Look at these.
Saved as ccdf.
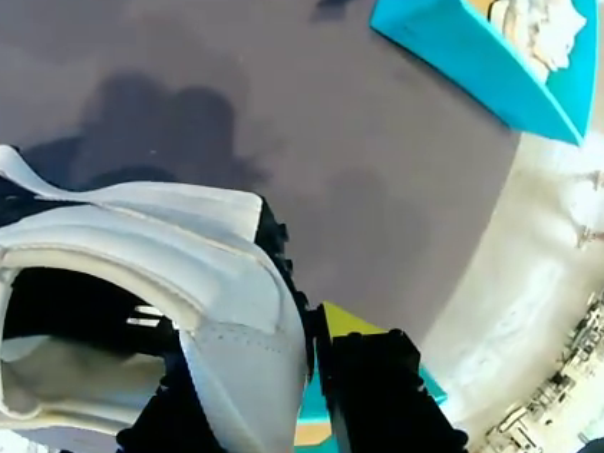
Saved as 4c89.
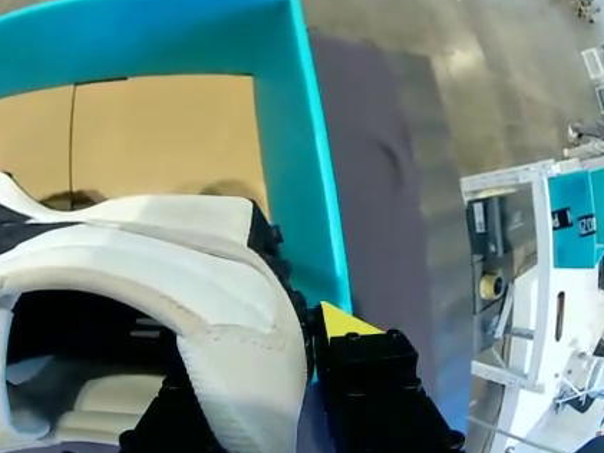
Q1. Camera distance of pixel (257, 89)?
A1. 29.9 cm, roughly.

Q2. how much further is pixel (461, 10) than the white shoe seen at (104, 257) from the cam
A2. Just about 162.8 cm.

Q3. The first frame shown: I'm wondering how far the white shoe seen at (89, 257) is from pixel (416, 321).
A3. Somewhere around 51.3 cm.

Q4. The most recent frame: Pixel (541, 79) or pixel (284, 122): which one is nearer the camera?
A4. Looks like pixel (284, 122).

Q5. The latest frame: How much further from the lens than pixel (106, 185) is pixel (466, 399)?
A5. 21.5 cm behind.

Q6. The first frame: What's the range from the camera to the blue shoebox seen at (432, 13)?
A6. I'd say 18.4 cm.

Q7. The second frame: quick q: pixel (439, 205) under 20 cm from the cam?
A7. no

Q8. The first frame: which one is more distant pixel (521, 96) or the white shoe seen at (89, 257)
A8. Pixel (521, 96) sits farther back.

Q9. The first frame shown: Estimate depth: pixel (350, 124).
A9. Somewhere near 30.8 cm.

